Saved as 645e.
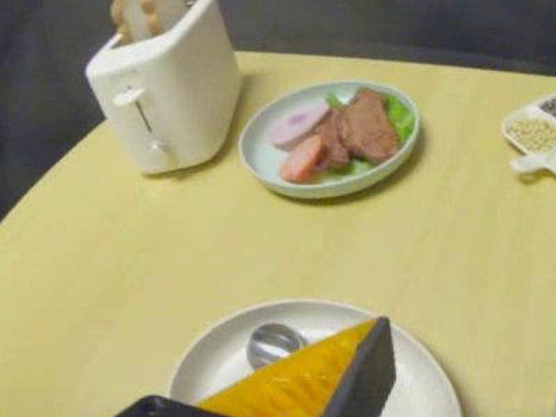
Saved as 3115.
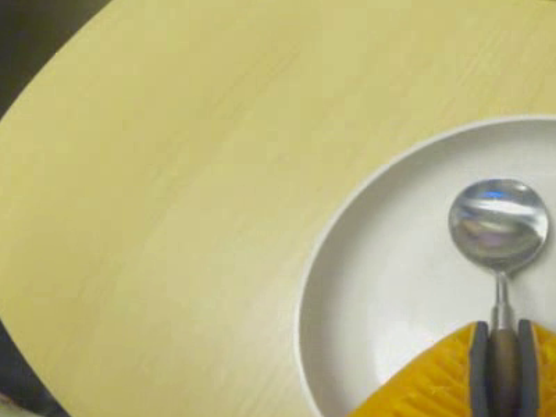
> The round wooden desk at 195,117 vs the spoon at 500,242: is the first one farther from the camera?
yes
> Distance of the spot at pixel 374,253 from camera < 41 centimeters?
yes
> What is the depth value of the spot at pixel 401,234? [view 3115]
21.4 centimeters
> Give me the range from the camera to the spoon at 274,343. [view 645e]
34.5 centimeters
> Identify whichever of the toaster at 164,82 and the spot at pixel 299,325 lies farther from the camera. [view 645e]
the toaster at 164,82
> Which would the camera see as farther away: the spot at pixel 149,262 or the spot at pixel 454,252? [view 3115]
the spot at pixel 149,262
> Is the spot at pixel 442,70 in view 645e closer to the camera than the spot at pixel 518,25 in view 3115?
no
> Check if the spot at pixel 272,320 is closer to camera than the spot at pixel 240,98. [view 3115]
yes
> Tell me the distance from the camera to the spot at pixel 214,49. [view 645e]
59.0 centimeters
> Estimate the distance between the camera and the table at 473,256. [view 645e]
36.7 centimeters
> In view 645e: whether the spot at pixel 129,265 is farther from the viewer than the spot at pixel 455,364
yes
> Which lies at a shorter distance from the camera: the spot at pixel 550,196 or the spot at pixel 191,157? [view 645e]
the spot at pixel 550,196
